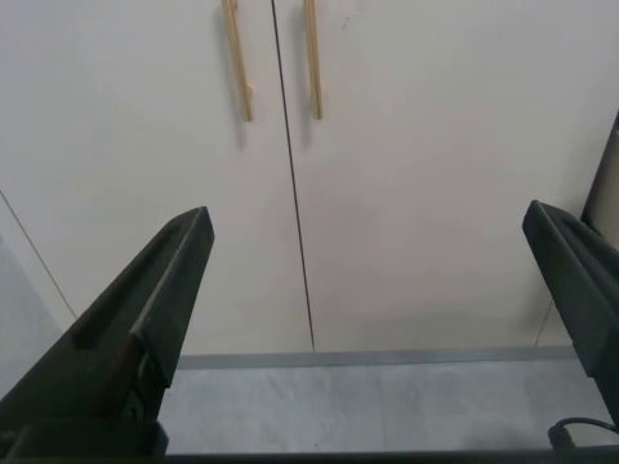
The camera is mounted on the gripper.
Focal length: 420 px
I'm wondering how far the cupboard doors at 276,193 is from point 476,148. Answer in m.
0.263
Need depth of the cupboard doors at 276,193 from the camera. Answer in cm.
56.6
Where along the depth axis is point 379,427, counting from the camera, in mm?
742
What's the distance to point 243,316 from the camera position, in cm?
70.7
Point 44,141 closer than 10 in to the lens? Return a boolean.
false
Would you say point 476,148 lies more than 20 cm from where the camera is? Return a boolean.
true
